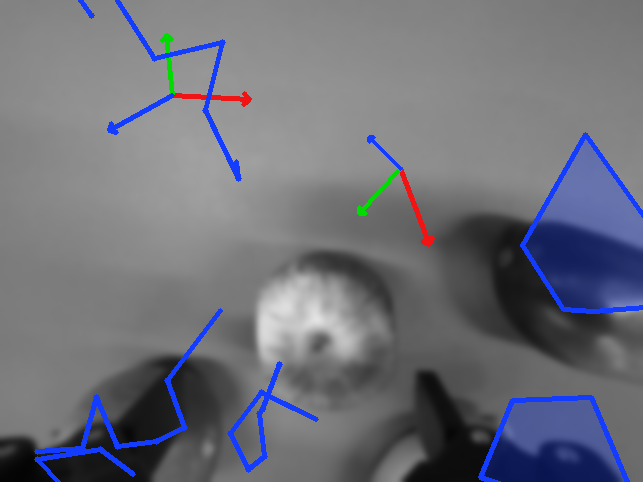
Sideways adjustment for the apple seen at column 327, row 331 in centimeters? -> 1.2 centimeters right.
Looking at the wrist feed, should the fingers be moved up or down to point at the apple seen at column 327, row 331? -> Up.
